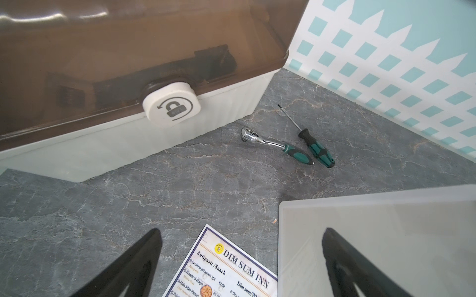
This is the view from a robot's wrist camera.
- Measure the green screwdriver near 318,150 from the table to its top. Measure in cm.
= 2.4
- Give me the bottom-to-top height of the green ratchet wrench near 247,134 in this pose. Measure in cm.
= 2.2
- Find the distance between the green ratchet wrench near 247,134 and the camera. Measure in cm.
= 30.7
